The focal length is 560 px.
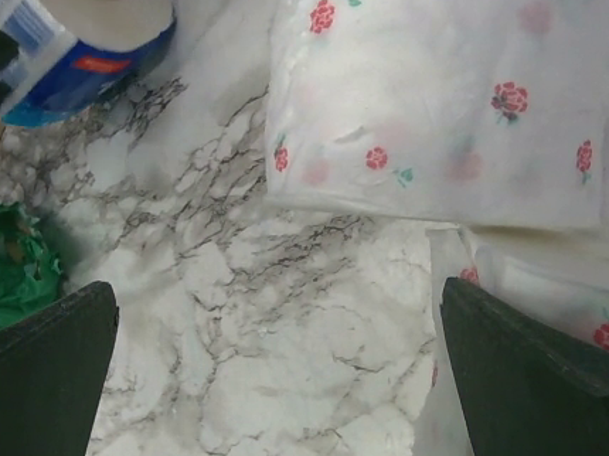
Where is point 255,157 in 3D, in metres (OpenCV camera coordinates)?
(-0.028, -0.040, 0.317)

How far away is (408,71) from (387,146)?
1.9 cm

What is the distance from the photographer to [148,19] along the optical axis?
1.122 feet

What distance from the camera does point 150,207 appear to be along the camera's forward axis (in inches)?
14.97

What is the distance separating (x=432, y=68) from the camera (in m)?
0.14

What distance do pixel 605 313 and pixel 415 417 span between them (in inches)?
6.24

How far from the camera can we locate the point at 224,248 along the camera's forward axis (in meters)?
0.34

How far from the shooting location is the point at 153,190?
14.87 inches

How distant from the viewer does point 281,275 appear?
30.7cm

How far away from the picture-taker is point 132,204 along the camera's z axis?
393 mm

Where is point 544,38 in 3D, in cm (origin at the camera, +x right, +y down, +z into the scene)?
(6.1, -4.8, 14.0)

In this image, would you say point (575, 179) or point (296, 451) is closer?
point (575, 179)

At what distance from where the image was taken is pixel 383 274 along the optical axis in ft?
0.88

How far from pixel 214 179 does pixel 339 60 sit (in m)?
0.20

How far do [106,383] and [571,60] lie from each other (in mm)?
387

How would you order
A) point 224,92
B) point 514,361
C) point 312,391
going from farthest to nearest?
1. point 224,92
2. point 312,391
3. point 514,361

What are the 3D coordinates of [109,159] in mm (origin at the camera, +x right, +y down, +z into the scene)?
(-145, -51, 410)

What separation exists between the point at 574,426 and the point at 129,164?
36.4 centimetres

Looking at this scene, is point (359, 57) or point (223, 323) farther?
point (223, 323)

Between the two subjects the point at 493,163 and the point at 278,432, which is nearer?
the point at 493,163

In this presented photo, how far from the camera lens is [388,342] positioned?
26.6cm

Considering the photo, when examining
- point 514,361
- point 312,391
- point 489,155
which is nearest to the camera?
point 514,361

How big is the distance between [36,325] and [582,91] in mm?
144
